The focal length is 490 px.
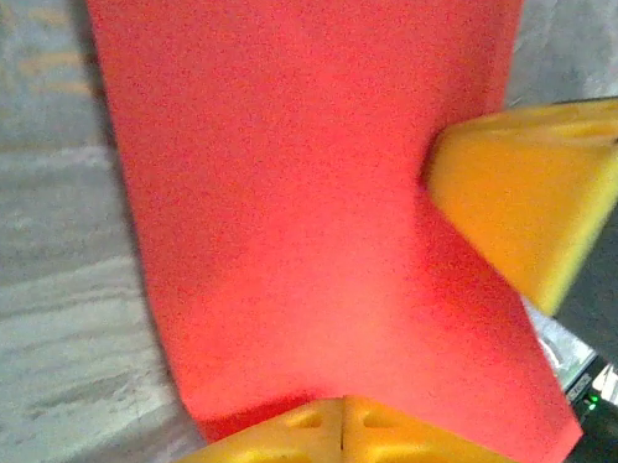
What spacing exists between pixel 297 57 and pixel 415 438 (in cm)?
6.0

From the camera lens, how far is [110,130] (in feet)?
0.203

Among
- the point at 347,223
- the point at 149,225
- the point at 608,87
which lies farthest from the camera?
the point at 608,87

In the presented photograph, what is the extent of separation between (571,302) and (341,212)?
4.7cm

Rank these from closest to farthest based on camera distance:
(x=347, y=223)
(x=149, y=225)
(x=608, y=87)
1. (x=149, y=225)
2. (x=347, y=223)
3. (x=608, y=87)

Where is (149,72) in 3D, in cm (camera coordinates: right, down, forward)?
(-2.0, -2.0, 6.1)

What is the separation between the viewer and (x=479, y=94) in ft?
0.366

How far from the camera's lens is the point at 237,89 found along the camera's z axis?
0.229 feet

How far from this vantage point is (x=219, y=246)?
0.078 m

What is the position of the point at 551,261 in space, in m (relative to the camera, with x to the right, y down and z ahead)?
(0.045, 0.006, 0.088)

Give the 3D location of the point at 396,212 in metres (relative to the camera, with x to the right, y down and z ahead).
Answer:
(0.019, -0.004, 0.104)

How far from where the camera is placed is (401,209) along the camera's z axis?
10.5 centimetres

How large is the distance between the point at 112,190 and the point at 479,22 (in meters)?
0.081

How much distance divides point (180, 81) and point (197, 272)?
1.16 inches

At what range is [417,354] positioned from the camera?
120mm

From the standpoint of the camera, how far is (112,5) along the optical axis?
5.6 cm

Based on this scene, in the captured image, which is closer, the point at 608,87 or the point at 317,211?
the point at 317,211

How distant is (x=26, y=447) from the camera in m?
0.071

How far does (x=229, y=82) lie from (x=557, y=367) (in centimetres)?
30.3

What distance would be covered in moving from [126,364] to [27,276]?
0.89 inches

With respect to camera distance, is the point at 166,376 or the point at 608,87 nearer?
the point at 166,376

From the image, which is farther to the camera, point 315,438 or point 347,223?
point 347,223

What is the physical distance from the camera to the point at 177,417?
9.0cm
